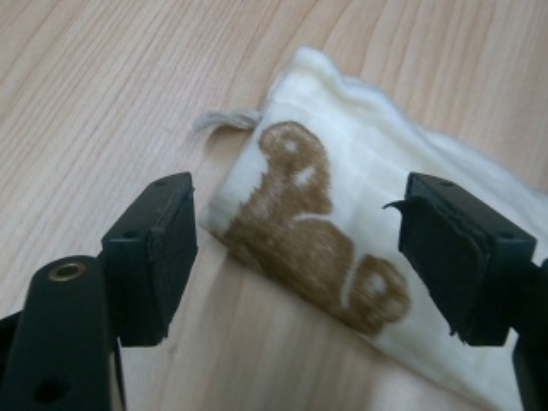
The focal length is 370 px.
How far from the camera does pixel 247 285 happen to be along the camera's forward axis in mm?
123

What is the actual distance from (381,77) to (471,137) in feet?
0.138

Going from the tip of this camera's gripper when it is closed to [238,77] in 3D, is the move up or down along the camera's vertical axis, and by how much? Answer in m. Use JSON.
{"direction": "up", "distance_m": 0.053}

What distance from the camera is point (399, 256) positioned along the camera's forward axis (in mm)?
114

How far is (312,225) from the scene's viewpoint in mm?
124

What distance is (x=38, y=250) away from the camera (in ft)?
0.409

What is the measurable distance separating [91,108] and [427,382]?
0.152m

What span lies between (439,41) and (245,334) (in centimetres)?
14.1

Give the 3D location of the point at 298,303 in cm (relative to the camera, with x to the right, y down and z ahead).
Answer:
(0.8, 3.2, 12.1)

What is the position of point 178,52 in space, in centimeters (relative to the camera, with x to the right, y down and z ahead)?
(-3.9, -6.3, 15.1)

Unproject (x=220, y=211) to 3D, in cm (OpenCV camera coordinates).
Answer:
(-1.8, 0.2, 12.7)

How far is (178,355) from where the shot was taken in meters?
0.115

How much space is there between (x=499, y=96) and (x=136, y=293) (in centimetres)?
15.3

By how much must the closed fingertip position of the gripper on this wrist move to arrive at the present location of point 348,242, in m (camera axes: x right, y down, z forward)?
(0.015, 0.010, 0.011)

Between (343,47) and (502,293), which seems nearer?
(502,293)

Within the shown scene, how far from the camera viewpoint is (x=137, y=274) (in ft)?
0.231

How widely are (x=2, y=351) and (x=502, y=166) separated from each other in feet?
0.514

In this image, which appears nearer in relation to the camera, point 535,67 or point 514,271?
point 514,271

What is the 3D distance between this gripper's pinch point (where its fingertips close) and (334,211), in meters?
0.018

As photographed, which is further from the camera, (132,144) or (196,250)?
(132,144)

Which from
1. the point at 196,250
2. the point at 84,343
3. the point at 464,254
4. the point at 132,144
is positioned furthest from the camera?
the point at 132,144

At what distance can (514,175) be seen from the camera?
0.138m

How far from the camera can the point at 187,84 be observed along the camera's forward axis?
0.147 meters

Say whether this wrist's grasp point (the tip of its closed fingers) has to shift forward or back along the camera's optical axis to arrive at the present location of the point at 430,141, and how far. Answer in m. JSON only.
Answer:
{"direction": "forward", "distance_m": 0.026}

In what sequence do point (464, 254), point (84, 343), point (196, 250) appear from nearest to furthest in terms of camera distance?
point (84, 343) → point (464, 254) → point (196, 250)

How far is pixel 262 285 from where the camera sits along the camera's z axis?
0.403ft

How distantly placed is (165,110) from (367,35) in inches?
3.53
